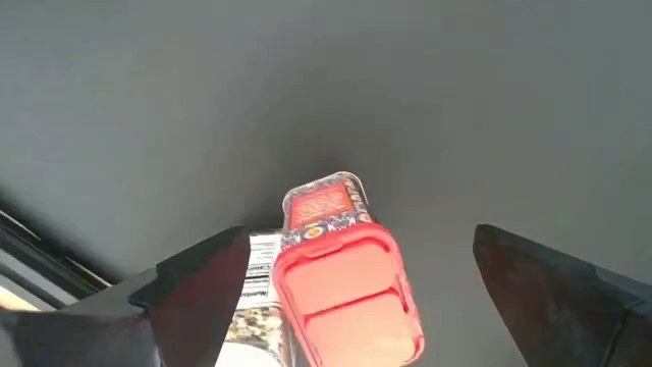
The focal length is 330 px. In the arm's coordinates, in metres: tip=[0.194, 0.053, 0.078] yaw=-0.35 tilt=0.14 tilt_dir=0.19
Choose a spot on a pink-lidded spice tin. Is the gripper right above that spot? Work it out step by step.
Pink-lidded spice tin: pixel (341, 270)
Spot straight below the gripper: (352, 229)
Gap right in the picture ≈ -0.005 m
Gap up in the picture ≈ -0.013 m
Picture right, in the arm's axes = (cos(yaw), sin(yaw)) = (cos(-0.35), sin(-0.35)) = (0.939, -0.343)
Picture up, in the arm's axes = (-sin(yaw), cos(yaw)) = (0.343, 0.939)
Move = gap right × picture right + gap up × picture up = -0.005 × (0.939, -0.343) + (-0.013) × (0.343, 0.939) = (-0.009, -0.010) m
Target = tip + move = (0.194, 0.053) + (-0.009, -0.010) = (0.185, 0.043) m
Length of the move = √((-0.009)² + (-0.010)²) = 0.013 m
Lined up (within 0.02 m)? 0.013 < 0.02, so yes
